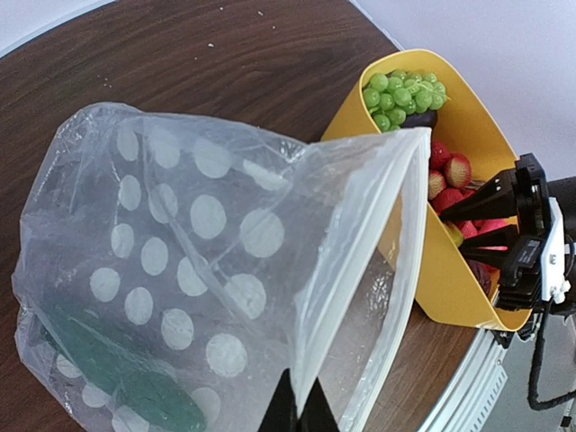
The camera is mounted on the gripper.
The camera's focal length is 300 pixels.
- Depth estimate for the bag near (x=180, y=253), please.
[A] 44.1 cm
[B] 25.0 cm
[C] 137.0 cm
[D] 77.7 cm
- B
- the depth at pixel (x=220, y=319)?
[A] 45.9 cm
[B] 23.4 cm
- B
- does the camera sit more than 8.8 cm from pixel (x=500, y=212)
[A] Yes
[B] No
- A
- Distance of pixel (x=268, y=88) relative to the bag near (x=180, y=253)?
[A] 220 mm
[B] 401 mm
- A
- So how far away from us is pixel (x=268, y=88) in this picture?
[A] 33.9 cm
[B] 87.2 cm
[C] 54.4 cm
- A
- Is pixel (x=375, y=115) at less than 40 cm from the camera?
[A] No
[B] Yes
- B
